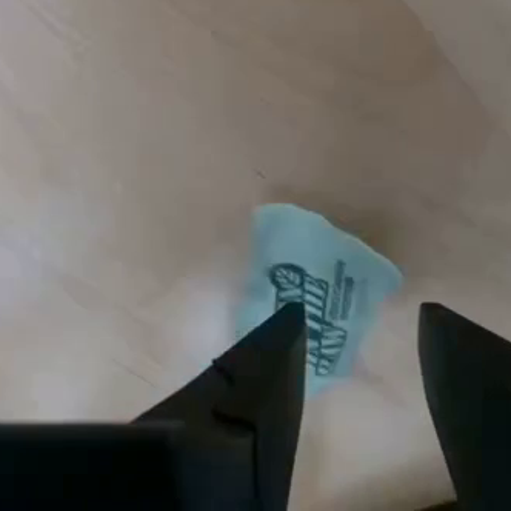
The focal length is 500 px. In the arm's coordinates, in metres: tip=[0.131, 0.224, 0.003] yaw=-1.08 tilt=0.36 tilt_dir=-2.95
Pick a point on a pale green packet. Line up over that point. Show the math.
Pale green packet: at (317, 303)
Going straight down, the gripper lands at: (362, 268)
Offset right in the image ≈ -0.011 m
Offset up in the image ≈ -0.014 m
Image right, in the arm's axes = (cos(yaw), sin(yaw)) = (cos(-1.08), sin(-1.08)) = (0.471, -0.882)
Image up, in the arm's axes = (-sin(yaw), cos(yaw)) = (0.882, 0.471)
Move = offset right × image right + offset up × image up = -0.011 × (0.471, -0.882) + (-0.014) × (0.882, 0.471) = (-0.018, 0.003) m
Target = tip + move = (0.131, 0.224) + (-0.018, 0.003) = (0.113, 0.227) m
Distance to move = √((-0.018)² + 0.003²) = 0.018 m
Lined up already (within 0.02 m)? 0.018 < 0.02, so yes
